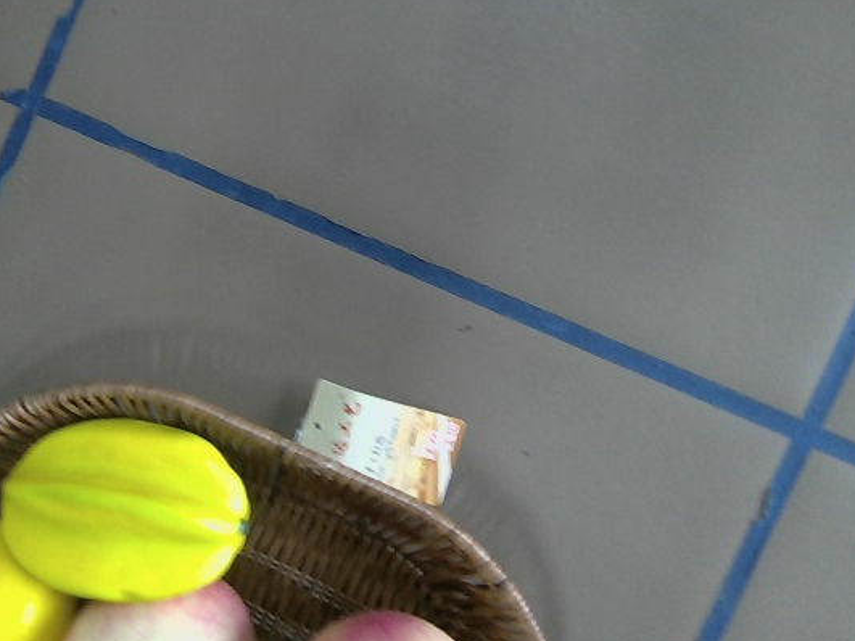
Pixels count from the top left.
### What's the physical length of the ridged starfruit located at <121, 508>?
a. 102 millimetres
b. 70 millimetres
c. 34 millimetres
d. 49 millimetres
a

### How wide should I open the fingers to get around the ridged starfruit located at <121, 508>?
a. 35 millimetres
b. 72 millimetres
b

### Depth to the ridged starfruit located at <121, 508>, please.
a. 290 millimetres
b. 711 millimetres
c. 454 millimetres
a

